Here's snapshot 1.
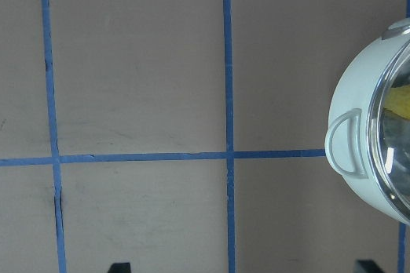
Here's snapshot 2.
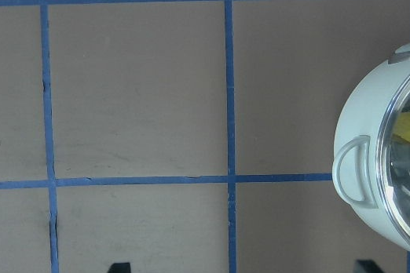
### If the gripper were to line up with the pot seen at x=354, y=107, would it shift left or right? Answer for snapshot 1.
It's right for the pot seen at x=354, y=107.

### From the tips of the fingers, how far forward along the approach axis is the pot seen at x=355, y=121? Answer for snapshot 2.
Roughly 24.5 cm ahead of the tips.

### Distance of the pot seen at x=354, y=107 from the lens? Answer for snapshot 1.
Around 38.8 cm.

